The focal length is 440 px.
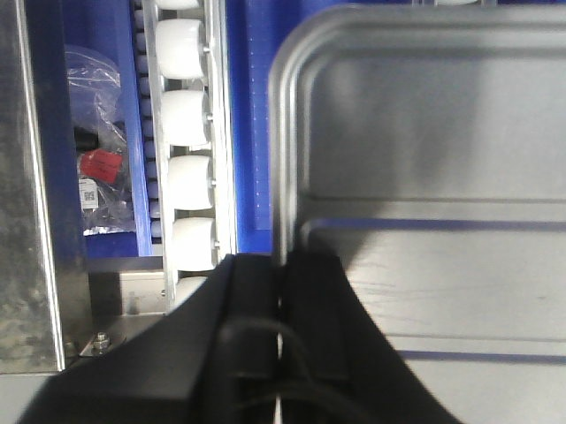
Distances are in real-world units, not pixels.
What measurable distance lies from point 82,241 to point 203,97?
107 millimetres

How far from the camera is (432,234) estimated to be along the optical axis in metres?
0.119

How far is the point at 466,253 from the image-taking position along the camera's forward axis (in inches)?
4.75

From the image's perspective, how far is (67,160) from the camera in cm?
23.5

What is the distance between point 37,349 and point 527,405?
0.234 metres

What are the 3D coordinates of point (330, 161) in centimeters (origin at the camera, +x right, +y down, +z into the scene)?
(1.5, -0.8, 11.2)

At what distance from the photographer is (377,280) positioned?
0.124 metres

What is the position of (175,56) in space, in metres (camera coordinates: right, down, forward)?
(-0.053, -0.074, 0.241)

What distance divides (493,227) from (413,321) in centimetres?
3.6

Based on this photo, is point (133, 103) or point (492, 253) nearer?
point (492, 253)

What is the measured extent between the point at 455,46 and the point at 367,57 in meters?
0.020

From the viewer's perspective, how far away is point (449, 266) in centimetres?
12.2

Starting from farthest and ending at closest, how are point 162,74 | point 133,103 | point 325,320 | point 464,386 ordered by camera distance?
point 133,103 → point 162,74 → point 464,386 → point 325,320

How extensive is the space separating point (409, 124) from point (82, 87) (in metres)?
0.722

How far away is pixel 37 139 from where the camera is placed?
0.228 m

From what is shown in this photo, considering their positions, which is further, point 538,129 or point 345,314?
point 538,129

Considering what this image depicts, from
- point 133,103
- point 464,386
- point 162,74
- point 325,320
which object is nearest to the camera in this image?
point 325,320

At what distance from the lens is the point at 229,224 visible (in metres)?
0.272

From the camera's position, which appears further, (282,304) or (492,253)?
(492,253)

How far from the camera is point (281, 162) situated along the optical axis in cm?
11.1

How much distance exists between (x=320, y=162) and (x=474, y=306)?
0.063 meters

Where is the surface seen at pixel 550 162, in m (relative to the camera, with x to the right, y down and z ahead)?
(0.070, -0.008, 0.110)

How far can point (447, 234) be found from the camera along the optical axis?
0.391 ft
